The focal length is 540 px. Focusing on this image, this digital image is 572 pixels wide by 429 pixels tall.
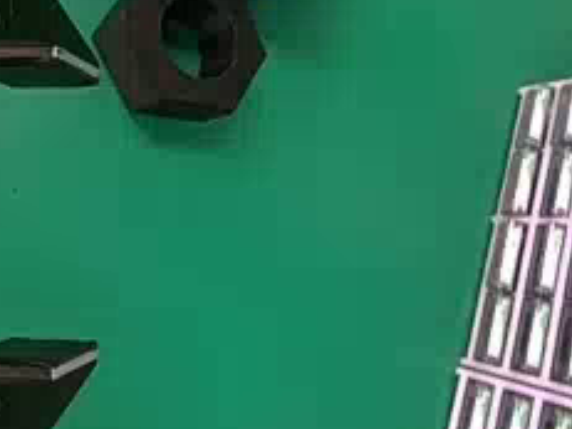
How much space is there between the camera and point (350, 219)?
18.29 inches

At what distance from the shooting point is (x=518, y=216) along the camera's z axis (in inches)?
21.98

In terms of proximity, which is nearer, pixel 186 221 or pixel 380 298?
pixel 186 221

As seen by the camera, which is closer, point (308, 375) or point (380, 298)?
point (308, 375)

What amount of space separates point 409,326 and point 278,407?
16.1 centimetres

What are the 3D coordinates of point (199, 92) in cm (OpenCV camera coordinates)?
(-5.1, -7.2, 32.4)

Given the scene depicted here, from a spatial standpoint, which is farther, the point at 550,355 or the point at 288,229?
the point at 550,355

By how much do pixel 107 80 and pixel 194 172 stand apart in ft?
0.264

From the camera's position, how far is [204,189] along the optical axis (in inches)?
15.08

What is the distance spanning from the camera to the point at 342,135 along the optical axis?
18.06 inches

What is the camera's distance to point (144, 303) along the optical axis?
0.359m

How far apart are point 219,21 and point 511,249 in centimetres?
38.2

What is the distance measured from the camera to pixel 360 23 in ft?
1.533

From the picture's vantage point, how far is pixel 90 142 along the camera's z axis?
337 millimetres

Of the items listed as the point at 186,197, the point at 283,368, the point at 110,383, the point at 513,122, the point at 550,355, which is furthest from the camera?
the point at 513,122

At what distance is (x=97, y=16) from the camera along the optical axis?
33.6 cm

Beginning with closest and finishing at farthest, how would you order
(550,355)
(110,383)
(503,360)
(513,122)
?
(110,383) → (550,355) → (503,360) → (513,122)

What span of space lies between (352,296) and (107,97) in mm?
256

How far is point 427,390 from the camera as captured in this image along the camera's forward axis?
531 millimetres

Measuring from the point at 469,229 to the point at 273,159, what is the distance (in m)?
0.262

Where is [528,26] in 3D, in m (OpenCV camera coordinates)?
(0.294, -0.229, 0.624)

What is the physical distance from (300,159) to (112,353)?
19.9 centimetres

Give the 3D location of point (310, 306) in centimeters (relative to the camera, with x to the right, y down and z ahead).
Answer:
(2.1, 7.5, 44.2)
